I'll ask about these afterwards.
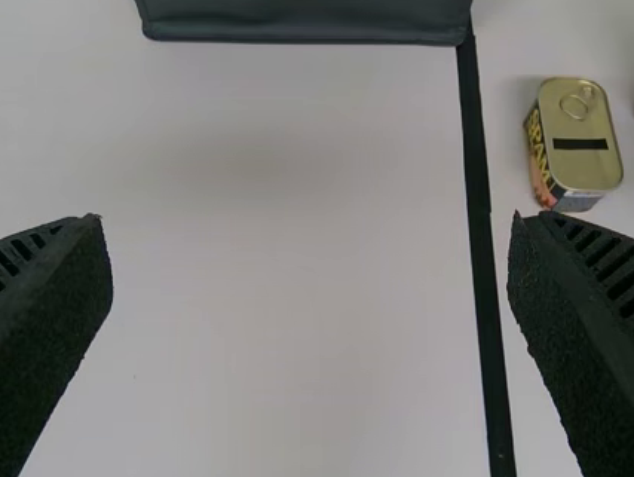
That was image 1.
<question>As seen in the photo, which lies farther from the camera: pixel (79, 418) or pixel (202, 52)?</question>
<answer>pixel (202, 52)</answer>
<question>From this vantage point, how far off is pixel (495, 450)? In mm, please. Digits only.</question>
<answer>403</answer>
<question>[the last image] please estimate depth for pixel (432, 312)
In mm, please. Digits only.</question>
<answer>438</answer>
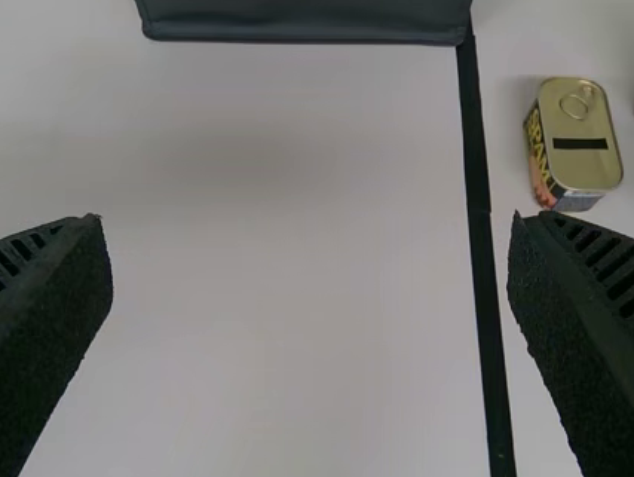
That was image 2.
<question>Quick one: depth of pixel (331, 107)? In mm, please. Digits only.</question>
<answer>503</answer>
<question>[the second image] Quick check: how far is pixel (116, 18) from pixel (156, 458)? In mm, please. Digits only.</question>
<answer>387</answer>
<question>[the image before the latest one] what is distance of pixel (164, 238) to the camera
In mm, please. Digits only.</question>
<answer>466</answer>
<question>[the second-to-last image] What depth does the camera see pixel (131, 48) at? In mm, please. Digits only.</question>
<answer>532</answer>
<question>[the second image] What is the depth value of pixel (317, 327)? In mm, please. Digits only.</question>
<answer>438</answer>
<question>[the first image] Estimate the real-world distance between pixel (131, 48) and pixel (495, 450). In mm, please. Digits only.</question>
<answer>452</answer>
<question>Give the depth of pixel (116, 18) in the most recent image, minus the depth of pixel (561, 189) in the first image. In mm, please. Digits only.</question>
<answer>119</answer>
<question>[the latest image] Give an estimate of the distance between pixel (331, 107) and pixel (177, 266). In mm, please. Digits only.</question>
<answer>186</answer>
